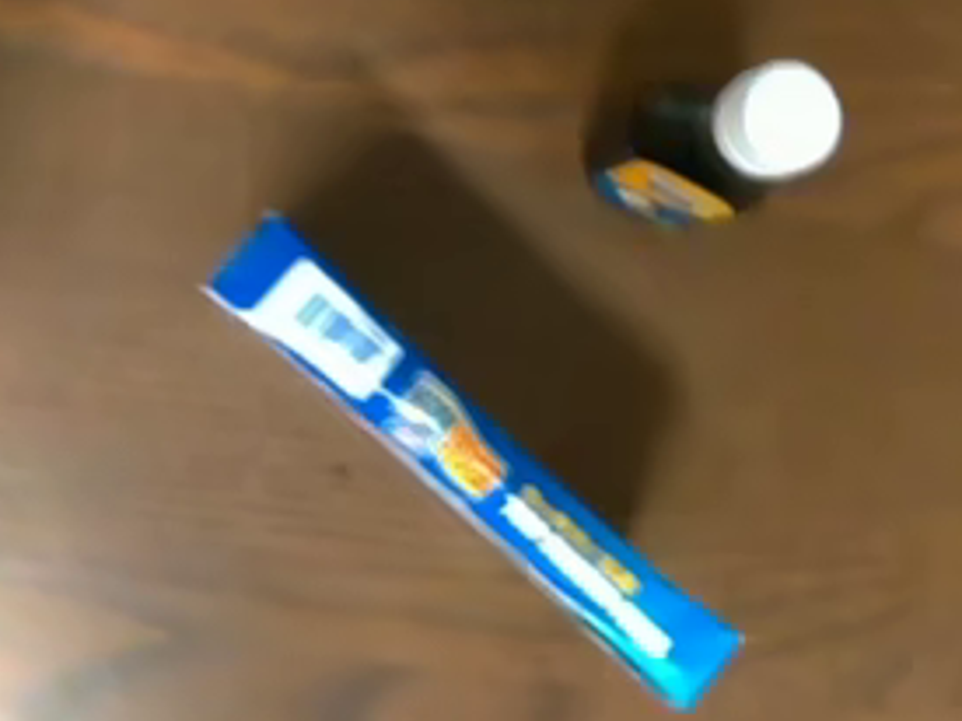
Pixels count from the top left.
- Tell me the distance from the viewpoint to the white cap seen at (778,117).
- Approx. 30.8cm
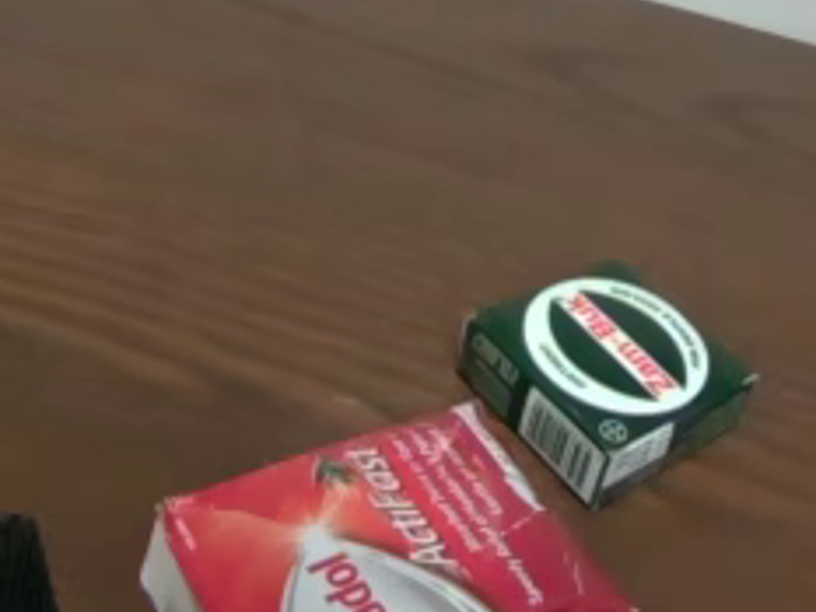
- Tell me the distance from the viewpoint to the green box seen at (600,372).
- Approx. 32.3cm
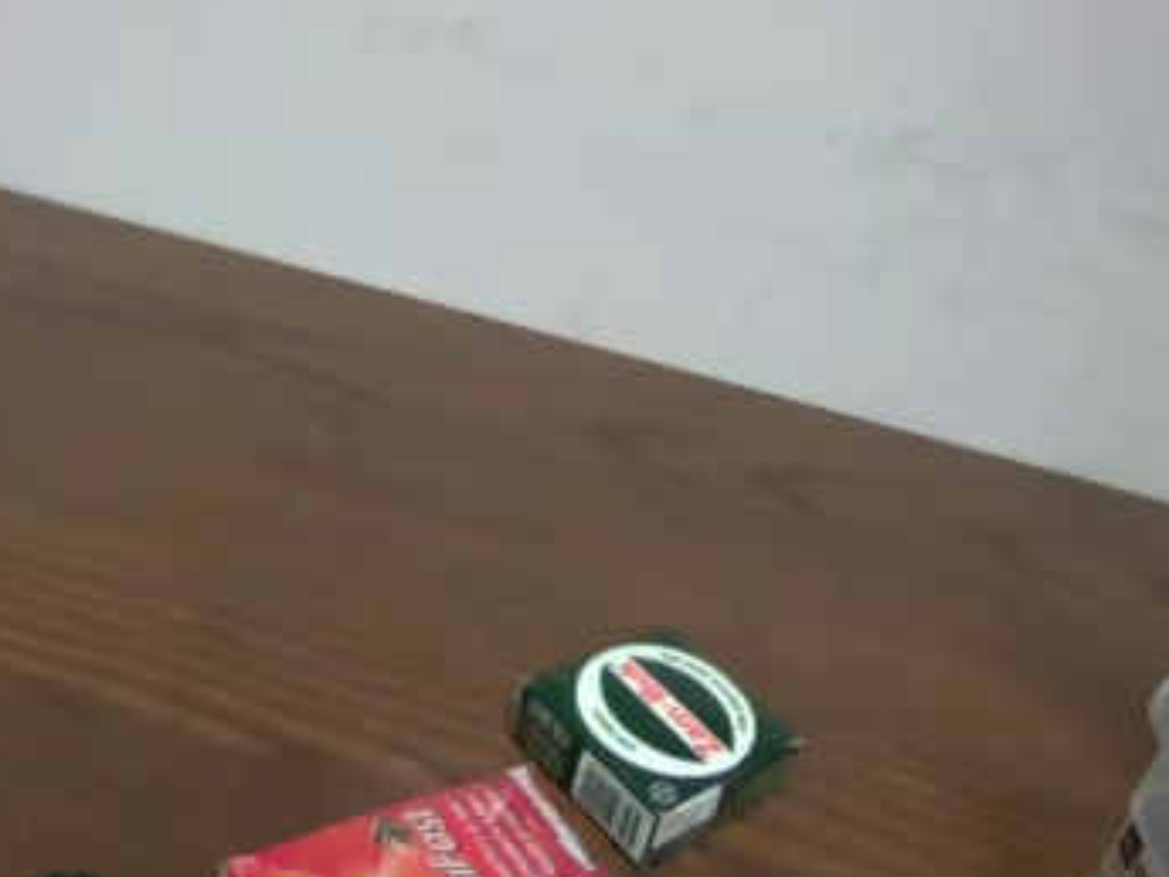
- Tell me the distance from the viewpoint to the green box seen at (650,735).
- Approx. 32.3cm
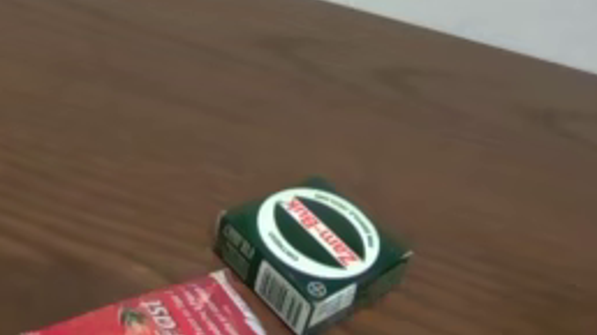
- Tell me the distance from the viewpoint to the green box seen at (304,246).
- Approx. 32.5cm
